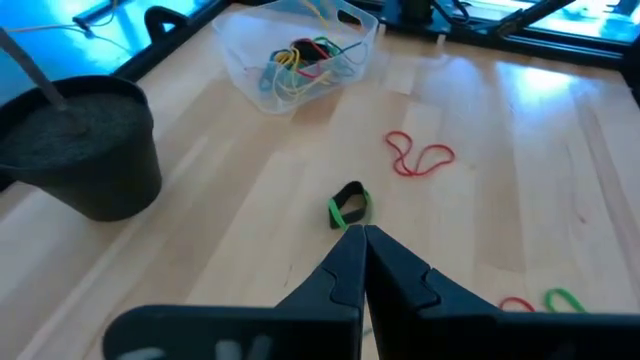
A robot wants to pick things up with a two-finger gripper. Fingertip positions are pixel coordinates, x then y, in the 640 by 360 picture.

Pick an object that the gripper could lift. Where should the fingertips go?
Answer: [[329, 193], [370, 222]]

